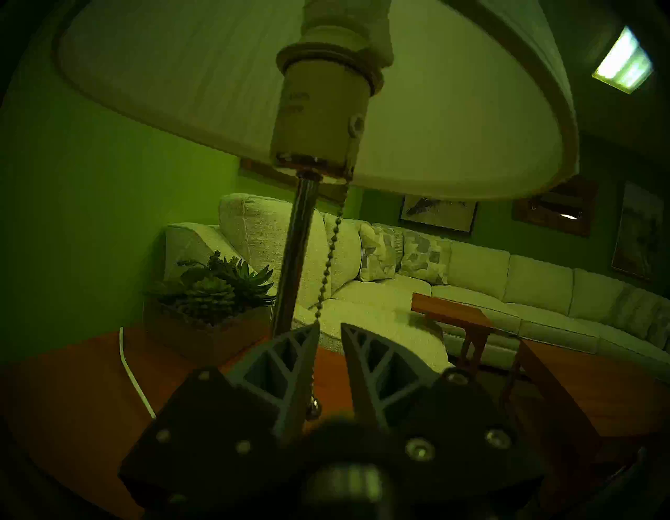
**In this picture, how far from the camera is point column 208, row 115?**
17.0 cm

**Distance from camera to point column 346, row 139: does it exceed 8 cm? (Y/N)**
Y

**Please report the distance between the lens and point column 318, row 104.**
11.0 cm

**Say which is nearer to the lens: point column 539, row 252 or point column 132, row 287.**
point column 132, row 287

